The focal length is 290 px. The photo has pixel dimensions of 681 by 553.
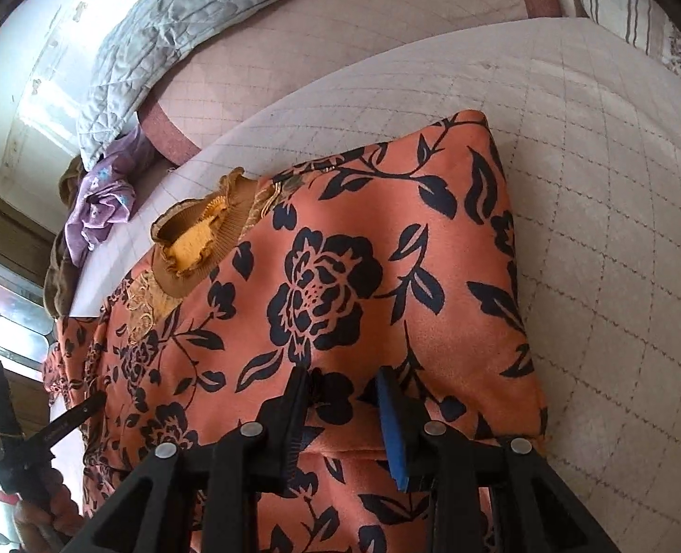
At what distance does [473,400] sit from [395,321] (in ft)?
0.15

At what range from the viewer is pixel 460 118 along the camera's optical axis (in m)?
0.14

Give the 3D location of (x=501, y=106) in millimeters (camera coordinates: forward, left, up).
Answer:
(167, -123, 131)

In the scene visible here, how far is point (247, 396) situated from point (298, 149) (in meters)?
0.21

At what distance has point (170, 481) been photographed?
0.05 meters

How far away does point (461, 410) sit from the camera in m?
0.09

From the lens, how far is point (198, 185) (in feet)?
1.07

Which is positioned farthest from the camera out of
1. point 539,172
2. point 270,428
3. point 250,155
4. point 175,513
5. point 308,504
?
point 250,155

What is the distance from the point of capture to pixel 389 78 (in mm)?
250

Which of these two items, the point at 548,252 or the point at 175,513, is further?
the point at 548,252

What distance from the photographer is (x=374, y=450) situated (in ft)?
0.32

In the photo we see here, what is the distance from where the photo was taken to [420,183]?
0.13 meters

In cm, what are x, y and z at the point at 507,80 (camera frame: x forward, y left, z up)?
(17.9, -14.7, 17.6)

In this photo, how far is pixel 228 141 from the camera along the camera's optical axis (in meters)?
0.35

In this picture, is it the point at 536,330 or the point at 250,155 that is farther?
the point at 250,155

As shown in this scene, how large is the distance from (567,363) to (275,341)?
0.14 meters

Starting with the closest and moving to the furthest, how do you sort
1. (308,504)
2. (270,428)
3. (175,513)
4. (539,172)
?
(175,513)
(270,428)
(308,504)
(539,172)

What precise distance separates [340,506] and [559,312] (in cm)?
12.8

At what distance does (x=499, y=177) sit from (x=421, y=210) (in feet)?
0.15

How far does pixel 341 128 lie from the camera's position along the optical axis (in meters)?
0.23

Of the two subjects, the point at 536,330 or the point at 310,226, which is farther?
the point at 310,226

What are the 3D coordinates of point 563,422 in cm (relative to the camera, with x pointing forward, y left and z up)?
(8.1, -9.4, -5.9)

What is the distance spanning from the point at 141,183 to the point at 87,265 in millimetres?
253
